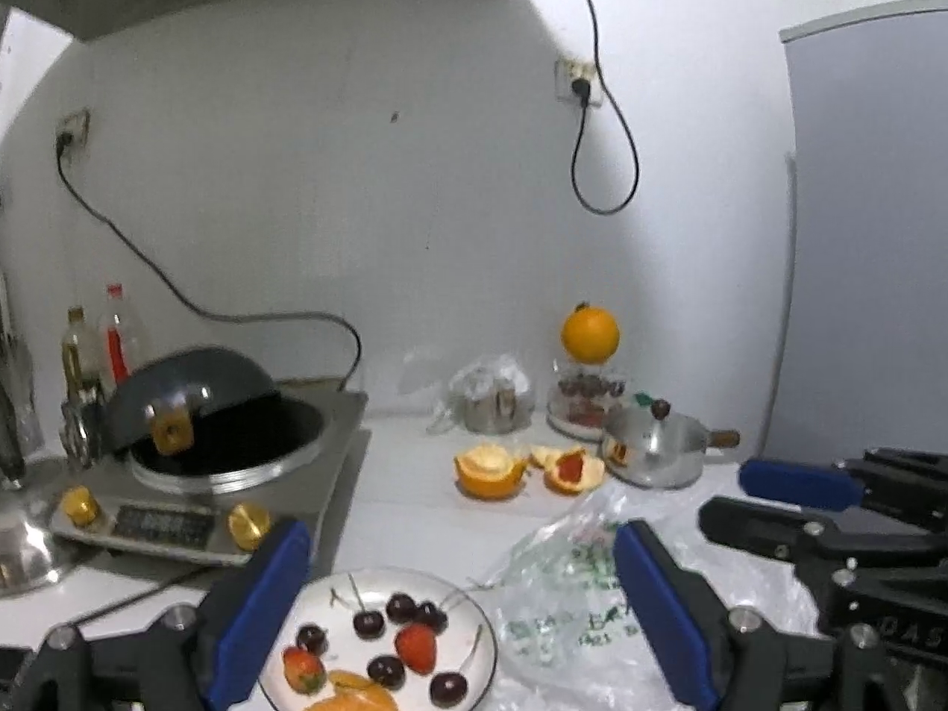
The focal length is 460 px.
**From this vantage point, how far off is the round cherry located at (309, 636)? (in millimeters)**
309 mm.

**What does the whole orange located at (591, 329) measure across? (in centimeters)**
9.3 cm.

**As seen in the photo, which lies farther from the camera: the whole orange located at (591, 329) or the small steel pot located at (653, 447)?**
The whole orange.

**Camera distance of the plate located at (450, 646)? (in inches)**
13.1 in.

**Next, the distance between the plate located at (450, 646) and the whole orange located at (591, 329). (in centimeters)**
50.9 cm.

